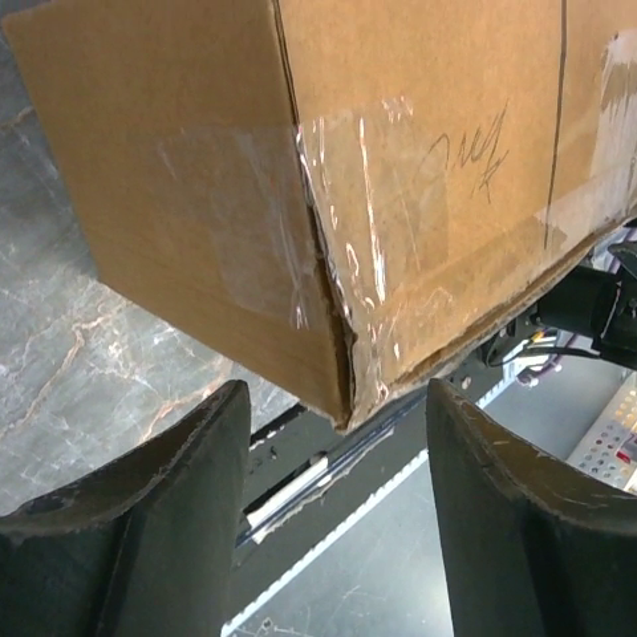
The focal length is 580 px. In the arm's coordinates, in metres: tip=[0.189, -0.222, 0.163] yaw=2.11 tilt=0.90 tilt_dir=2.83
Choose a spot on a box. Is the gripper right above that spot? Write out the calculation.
Box: pixel (352, 166)
Going straight down, the gripper lands at: (310, 379)
Gap right in the image ≈ 0.001 m
Gap up in the image ≈ 0.058 m
Image right, in the arm's axes = (cos(yaw), sin(yaw)) = (cos(2.11), sin(2.11)) = (-0.513, 0.858)
Image up, in the arm's axes = (-sin(yaw), cos(yaw)) = (-0.858, -0.513)
Move = gap right × image right + gap up × image up = 0.001 × (-0.513, 0.858) + 0.058 × (-0.858, -0.513) = (-0.050, -0.029) m
Target = tip + move = (0.189, -0.222) + (-0.050, -0.029) = (0.139, -0.251) m
Distance to move = √((-0.050)² + (-0.029)²) = 0.058 m
Lined up (within 0.02 m)? 0.058 ≥ 0.02, so no
